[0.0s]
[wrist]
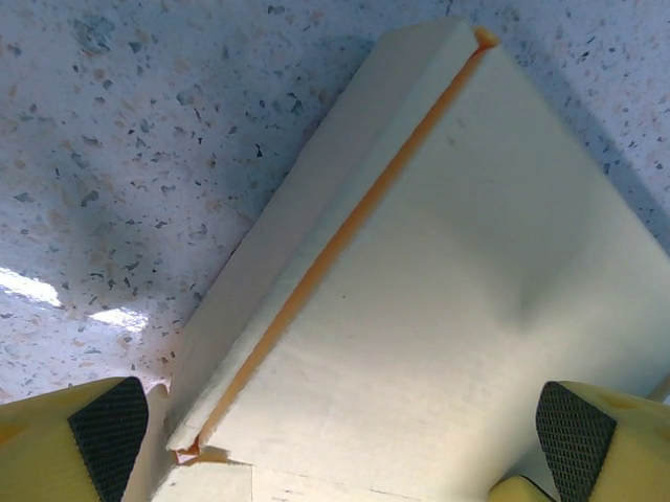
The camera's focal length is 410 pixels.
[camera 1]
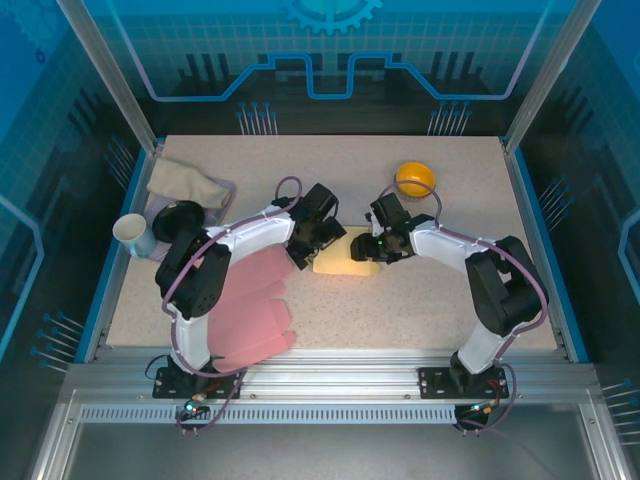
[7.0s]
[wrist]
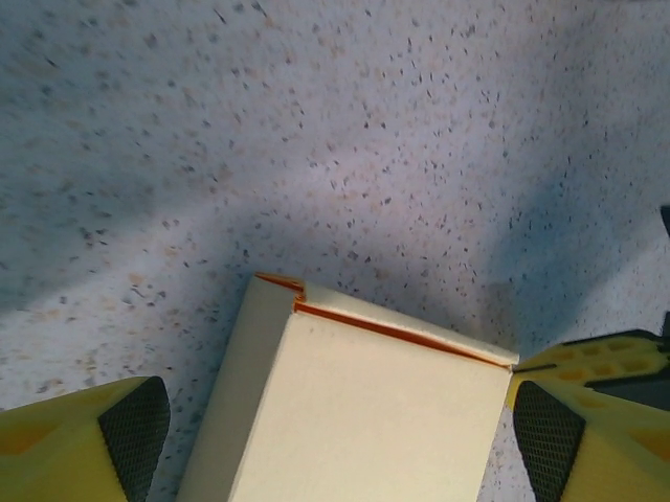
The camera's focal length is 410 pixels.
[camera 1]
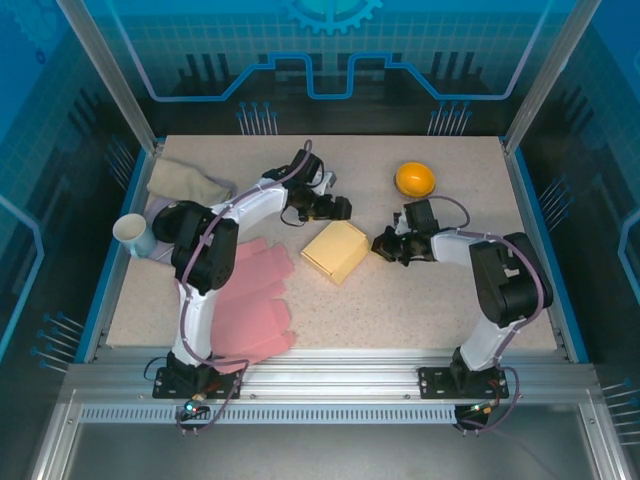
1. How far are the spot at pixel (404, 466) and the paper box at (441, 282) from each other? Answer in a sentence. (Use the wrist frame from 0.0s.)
A straight line from the spot at pixel (404, 466) to the paper box at (441, 282) would be 5.9 cm long.
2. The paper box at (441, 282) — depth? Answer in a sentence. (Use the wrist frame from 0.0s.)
Along the camera's viewing axis, the paper box at (441, 282) is 9.1 cm out.
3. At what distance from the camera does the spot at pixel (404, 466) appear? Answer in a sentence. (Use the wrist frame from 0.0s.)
The z-distance from the camera to the spot at pixel (404, 466) is 11.5 cm.
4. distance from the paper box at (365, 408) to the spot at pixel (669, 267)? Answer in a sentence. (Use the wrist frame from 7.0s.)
Measured in 3D, the distance from the paper box at (365, 408) to the spot at pixel (669, 267) is 30.6 cm.
